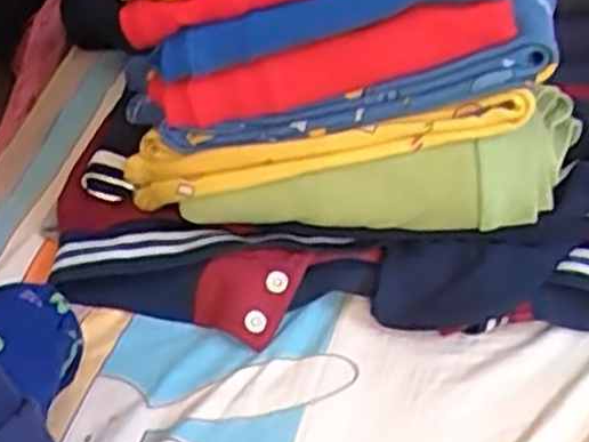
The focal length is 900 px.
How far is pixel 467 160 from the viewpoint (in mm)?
582

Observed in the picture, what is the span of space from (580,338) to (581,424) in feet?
0.23

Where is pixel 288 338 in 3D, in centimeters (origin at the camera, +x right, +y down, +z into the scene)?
(-0.4, 7.6, 59.3)

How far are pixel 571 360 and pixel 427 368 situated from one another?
0.288 ft

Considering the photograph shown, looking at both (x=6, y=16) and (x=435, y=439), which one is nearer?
(x=435, y=439)

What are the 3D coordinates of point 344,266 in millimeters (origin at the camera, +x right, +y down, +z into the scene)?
(34, 31, 628)

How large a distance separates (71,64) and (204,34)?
1.268 feet

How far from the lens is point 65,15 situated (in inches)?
39.43

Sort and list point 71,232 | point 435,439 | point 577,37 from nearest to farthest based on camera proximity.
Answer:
1. point 435,439
2. point 71,232
3. point 577,37

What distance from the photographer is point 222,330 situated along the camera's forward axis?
1.959 ft

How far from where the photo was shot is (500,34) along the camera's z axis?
1.877 ft

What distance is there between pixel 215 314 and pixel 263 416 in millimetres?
89

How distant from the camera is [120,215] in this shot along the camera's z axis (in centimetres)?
66.7

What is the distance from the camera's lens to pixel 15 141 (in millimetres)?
859

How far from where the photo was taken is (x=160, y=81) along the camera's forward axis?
23.50 inches

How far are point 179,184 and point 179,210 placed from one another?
0.78 inches

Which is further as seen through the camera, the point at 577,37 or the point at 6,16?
the point at 6,16

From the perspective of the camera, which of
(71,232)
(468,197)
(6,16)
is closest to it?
(468,197)

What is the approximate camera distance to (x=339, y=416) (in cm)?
54.2

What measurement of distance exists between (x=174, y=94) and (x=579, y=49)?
419mm

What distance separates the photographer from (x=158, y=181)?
629mm

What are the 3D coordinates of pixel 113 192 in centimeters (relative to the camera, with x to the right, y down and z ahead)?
(-13.6, -2.1, 67.0)

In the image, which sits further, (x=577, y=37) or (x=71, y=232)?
(x=577, y=37)
